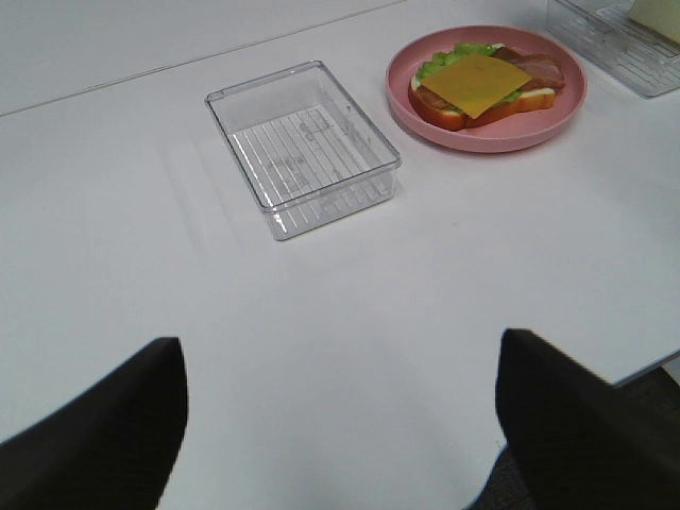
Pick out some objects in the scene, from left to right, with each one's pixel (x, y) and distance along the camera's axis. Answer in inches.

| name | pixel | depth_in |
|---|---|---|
| clear plastic basket | [308, 156] | 21.6 |
| sandwich | [471, 85] | 21.8 |
| pink plate | [517, 132] | 21.4 |
| clear plastic basket | [647, 62] | 22.6 |

